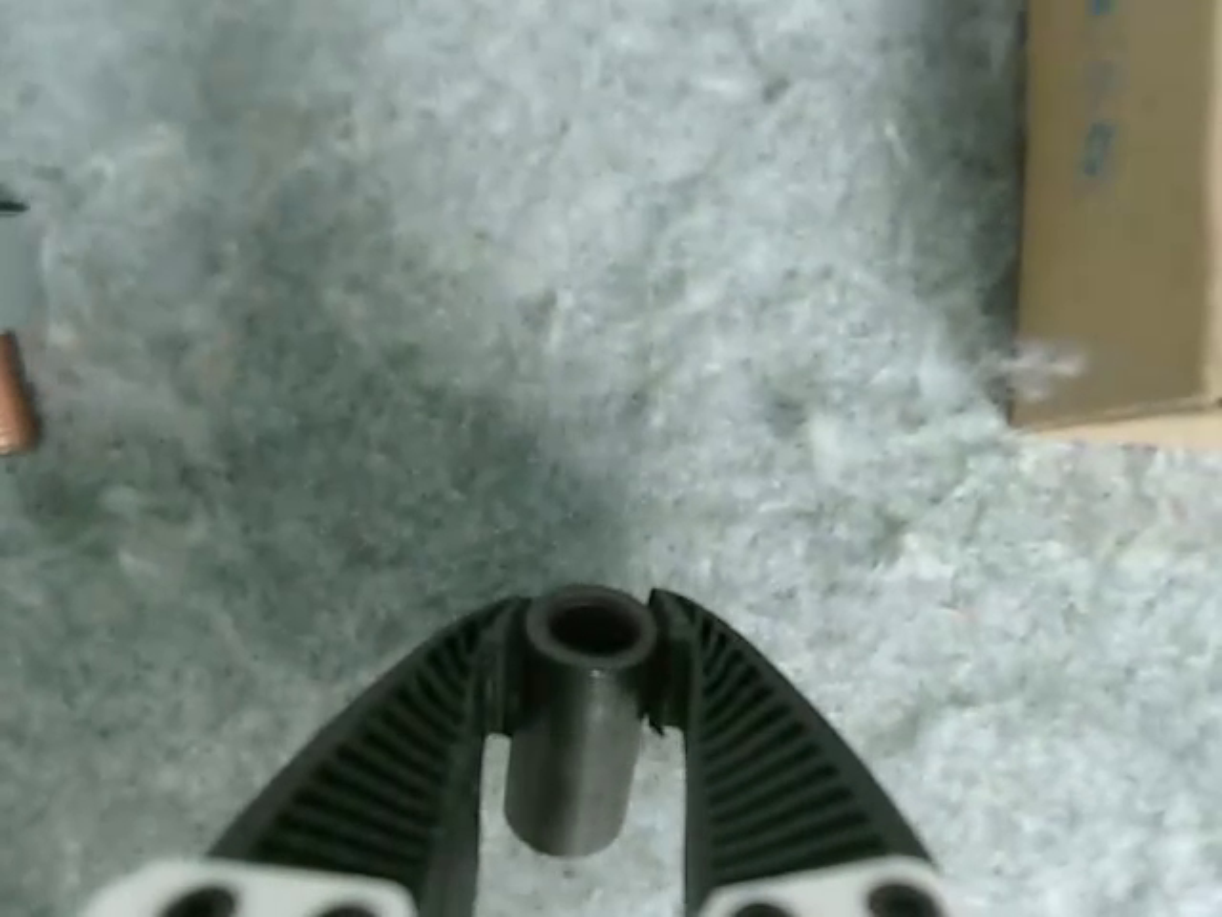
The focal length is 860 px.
sensor-to-dark metal sleeve located at 592,639 distance: 0.12 m
the dark metal sleeve located at 592,639 maximum length: 0.04 m
estimated depth of the box: 0.11 m
